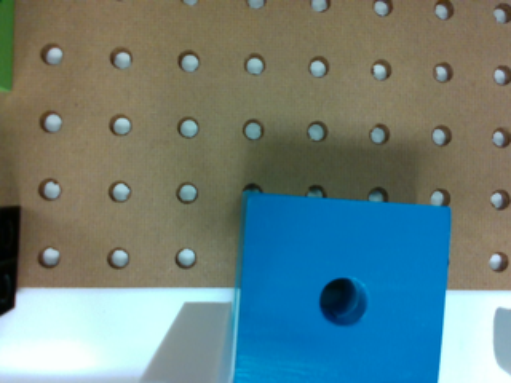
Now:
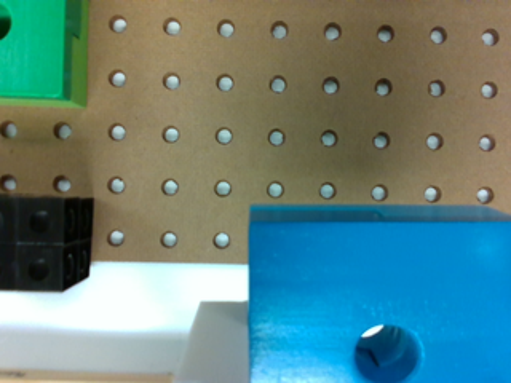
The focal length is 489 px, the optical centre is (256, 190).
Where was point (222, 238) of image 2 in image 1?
[187, 255]
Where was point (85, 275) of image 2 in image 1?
[9, 306]
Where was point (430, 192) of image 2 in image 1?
[436, 196]
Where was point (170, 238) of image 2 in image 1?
[119, 257]
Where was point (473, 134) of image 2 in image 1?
[486, 128]
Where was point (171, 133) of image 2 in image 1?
[121, 123]
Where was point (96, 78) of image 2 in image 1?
[24, 54]
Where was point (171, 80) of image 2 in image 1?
[121, 57]
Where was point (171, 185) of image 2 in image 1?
[121, 190]
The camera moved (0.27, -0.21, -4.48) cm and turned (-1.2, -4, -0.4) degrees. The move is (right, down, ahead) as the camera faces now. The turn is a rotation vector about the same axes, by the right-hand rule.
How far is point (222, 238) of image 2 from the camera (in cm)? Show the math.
Same point in image 1: (187, 255)
Lens distortion: small
Corrected for the turn = (187, 255) rotated by (1.2, 4, 0.4) degrees = (221, 244)
Shift in y = 244 - 238 = 6 px, too small to triangulate
Depth by eye ≈ 23.9 cm
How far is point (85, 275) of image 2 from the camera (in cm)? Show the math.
Same point in image 1: (9, 306)
Lens distortion: small
Corrected for the turn = (9, 306) rotated by (1.2, 4, 0.4) degrees = (51, 290)
Shift in x = 51 - 85 = -34 px
Pixels from centre = 51 - 256 = -205 px
Depth = (focal length · move right - pixels from centre · move ahead) / shift = (489 · 0.27 - (-205) · (-4.48)) / (-34) = (132.03 - 918.4) / (-34) = -786.37 / (-34) = 23.1 cm
